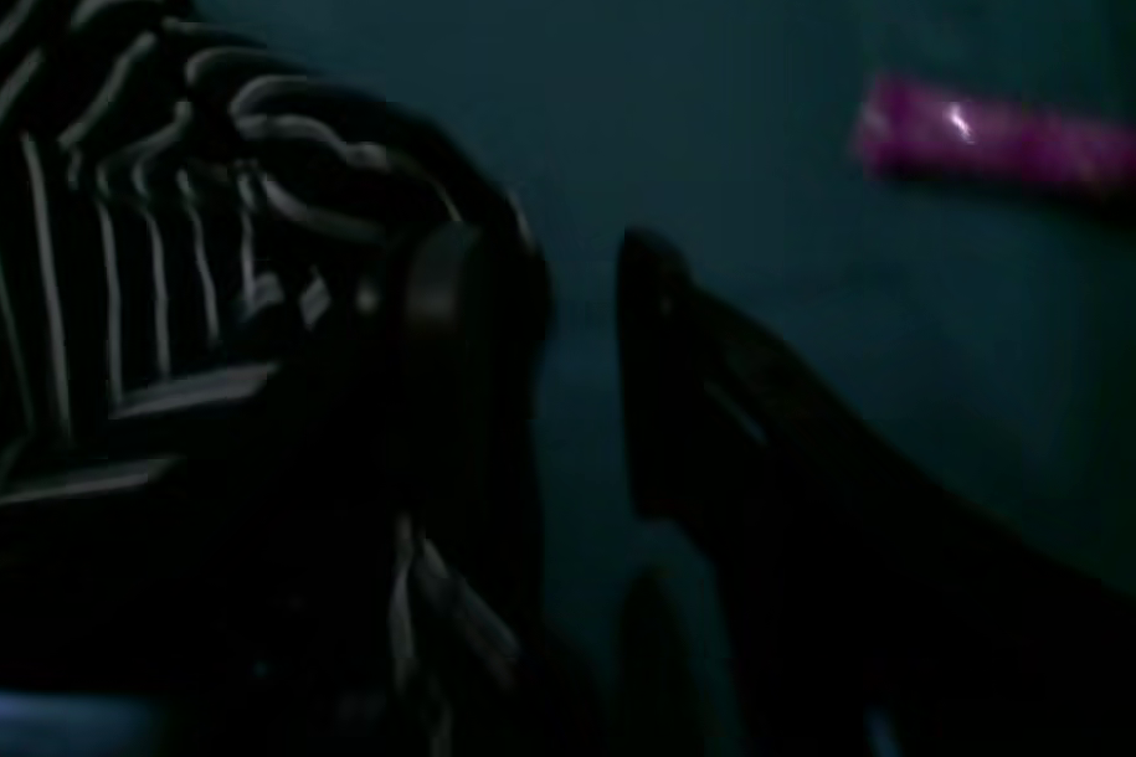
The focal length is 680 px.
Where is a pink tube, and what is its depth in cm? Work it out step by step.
Pixel: (1042, 152)
Edges: (1052, 193), (1061, 115)
Size in the image = √((1061 − 1052)² + (193 − 115)²) = 79 px
Physical size ≈ 2.1 cm
Depth = focal length × physical size ÷ size in the image = 680 × 2.1 ÷ 79 = 18.1 cm
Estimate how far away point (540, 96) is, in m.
0.227
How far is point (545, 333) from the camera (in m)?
0.222
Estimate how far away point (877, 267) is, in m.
0.194
